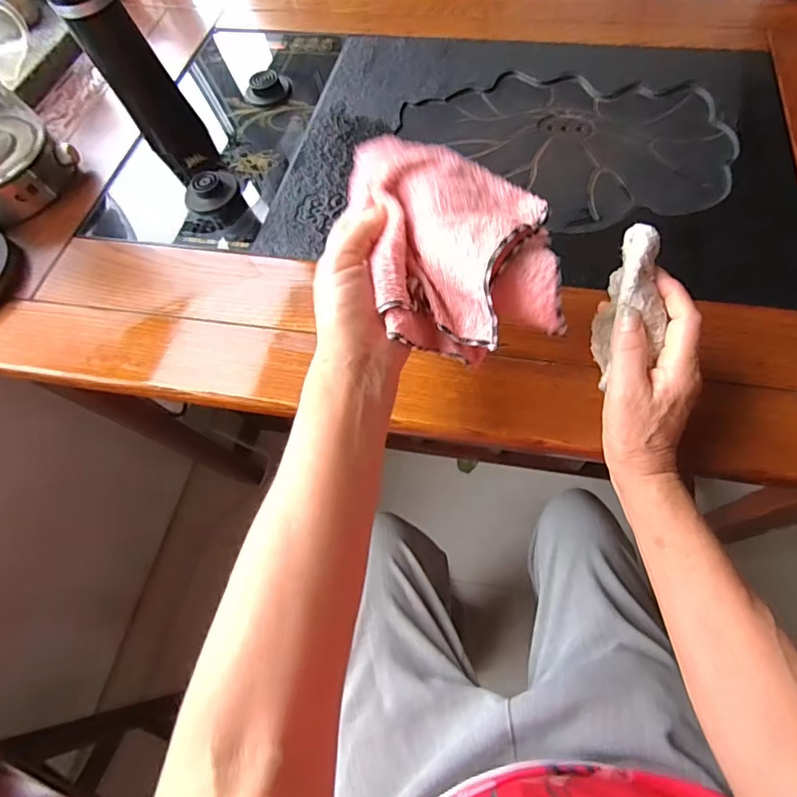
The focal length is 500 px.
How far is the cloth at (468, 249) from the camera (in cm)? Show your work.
Endpoints: (455, 151), (457, 358)
Actual span: about 14.5 cm
Apparent span = sqrt((457 - 455)^2 + (358 - 151)^2) = 207 px
Depth = focal length * actual span / apparent span = 500 * 14.5 / 207 = 35.0 cm
